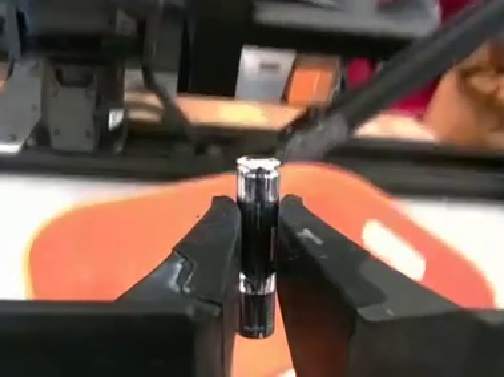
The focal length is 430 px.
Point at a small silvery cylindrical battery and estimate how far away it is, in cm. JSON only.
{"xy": [257, 169], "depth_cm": 9.8}
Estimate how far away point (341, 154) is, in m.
0.338
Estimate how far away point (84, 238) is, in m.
0.164
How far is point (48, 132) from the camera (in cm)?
28.3
